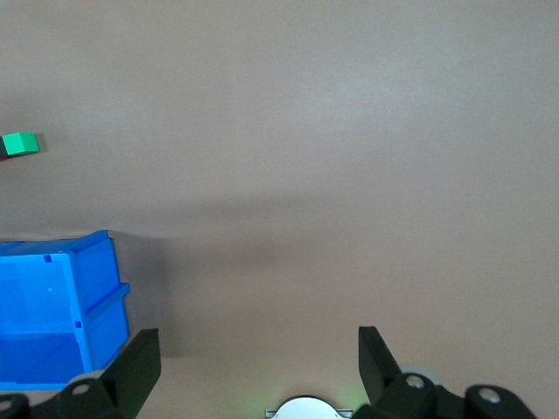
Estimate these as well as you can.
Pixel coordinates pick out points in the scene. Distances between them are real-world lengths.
> Give an estimate of the distance between the spot at pixel (283, 75) and the spot at pixel (237, 208). Answer in a sentence.
It comes to 252 millimeters.
> Find the distance between the spot at pixel (283, 75) and the camera. Answer in a sentence.
The depth is 583 millimeters.
> Please tell me the depth of the spot at pixel (259, 102) as seen from the camera. Answer in a sentence.
It's roughly 597 millimeters from the lens.
> Distance of the spot at pixel (237, 208) from the lens? Tell me briefly.
Roughly 642 millimeters.
